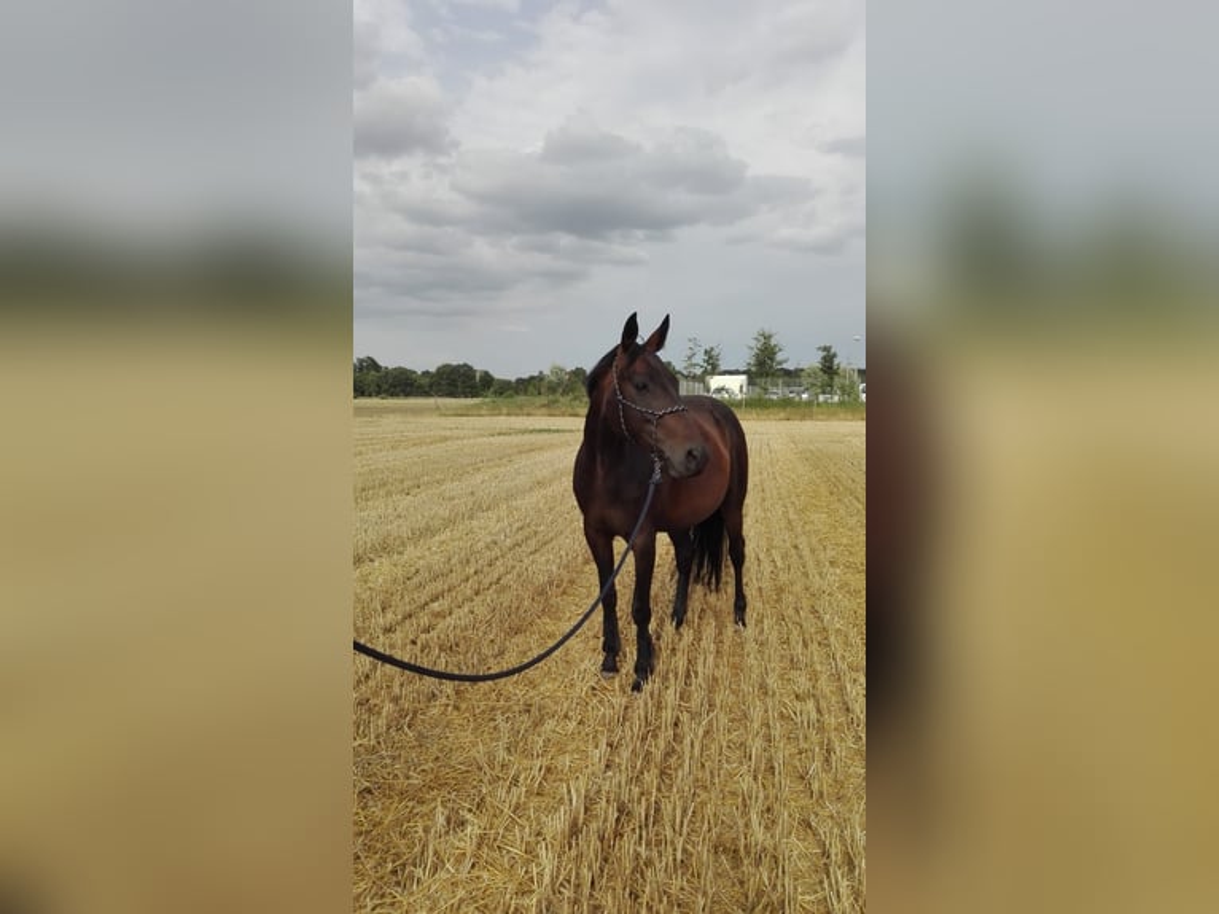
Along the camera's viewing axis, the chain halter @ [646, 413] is 133.9 inches out.
